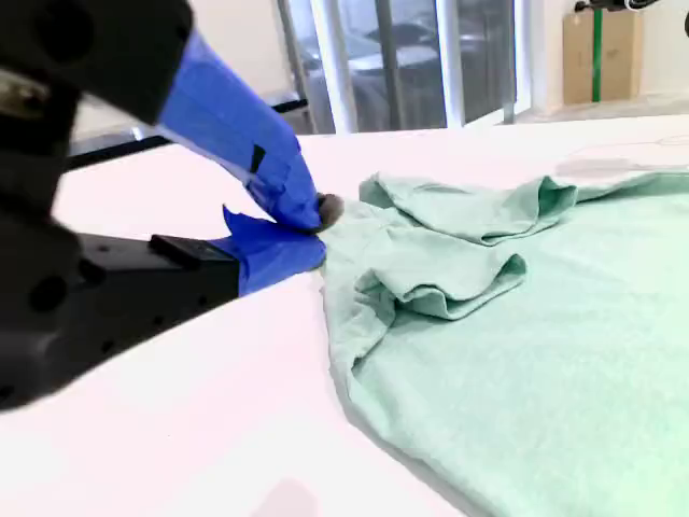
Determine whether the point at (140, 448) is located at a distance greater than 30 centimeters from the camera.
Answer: no
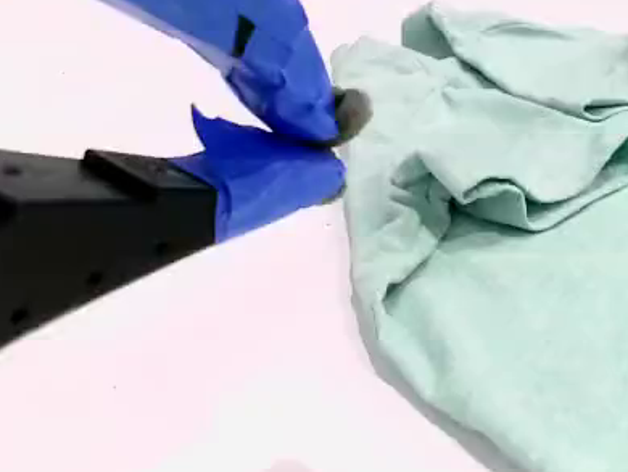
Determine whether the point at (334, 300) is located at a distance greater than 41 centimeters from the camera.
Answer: no
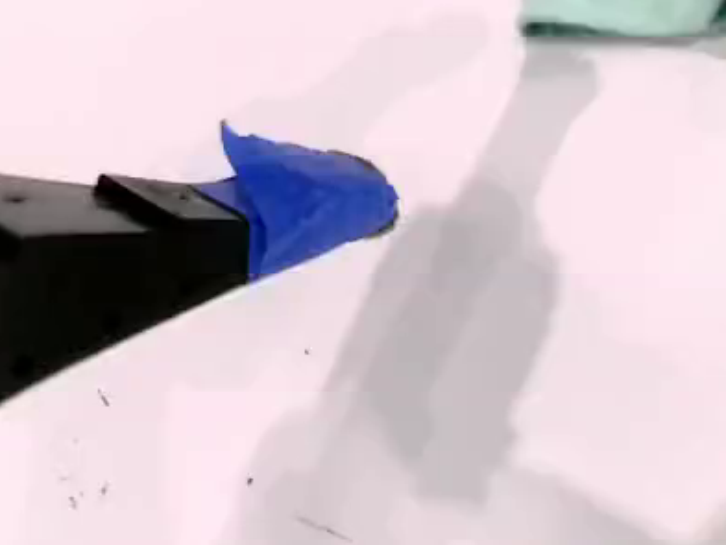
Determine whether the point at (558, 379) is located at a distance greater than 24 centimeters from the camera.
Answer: no
